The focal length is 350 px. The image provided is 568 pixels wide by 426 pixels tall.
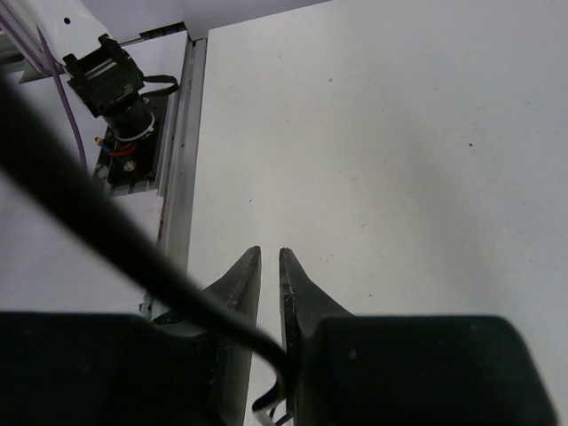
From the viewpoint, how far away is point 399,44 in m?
0.55

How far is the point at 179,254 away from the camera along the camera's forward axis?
0.40 m

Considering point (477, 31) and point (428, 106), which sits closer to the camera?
point (428, 106)

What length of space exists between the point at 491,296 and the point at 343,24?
0.52 metres

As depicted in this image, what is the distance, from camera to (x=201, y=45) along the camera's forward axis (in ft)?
2.24

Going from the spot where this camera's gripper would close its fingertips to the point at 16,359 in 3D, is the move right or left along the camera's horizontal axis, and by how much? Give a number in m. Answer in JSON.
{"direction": "left", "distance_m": 0.018}

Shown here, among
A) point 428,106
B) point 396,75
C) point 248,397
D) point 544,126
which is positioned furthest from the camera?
point 396,75

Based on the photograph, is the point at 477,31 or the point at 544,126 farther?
the point at 477,31

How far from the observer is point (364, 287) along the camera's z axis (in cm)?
33.9

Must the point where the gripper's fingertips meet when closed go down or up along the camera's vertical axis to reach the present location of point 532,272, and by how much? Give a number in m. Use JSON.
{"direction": "down", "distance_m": 0.033}

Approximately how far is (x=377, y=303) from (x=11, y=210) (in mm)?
526

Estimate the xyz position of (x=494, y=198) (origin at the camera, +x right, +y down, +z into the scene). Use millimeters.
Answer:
(223, -21, 365)

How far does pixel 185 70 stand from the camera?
635 mm

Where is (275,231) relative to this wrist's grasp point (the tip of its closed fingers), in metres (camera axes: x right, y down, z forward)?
(-0.004, -0.002, 0.246)

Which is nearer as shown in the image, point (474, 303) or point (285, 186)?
point (474, 303)

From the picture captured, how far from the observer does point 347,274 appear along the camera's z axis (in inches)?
13.77

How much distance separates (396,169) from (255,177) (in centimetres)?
17.4

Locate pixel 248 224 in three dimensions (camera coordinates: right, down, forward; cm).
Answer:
(-4.1, 0.7, 40.8)

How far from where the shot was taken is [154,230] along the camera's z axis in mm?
427

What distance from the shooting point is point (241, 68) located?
0.59m

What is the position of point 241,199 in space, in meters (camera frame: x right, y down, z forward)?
(-0.052, -0.024, 0.431)

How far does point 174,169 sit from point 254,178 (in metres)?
0.13

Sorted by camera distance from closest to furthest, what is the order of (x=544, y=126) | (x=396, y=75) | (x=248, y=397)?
1. (x=248, y=397)
2. (x=544, y=126)
3. (x=396, y=75)

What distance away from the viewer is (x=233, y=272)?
0.12 meters

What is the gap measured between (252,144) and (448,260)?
0.29m

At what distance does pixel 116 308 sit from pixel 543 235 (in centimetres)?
44.3

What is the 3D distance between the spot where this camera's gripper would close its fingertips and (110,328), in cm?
11.3
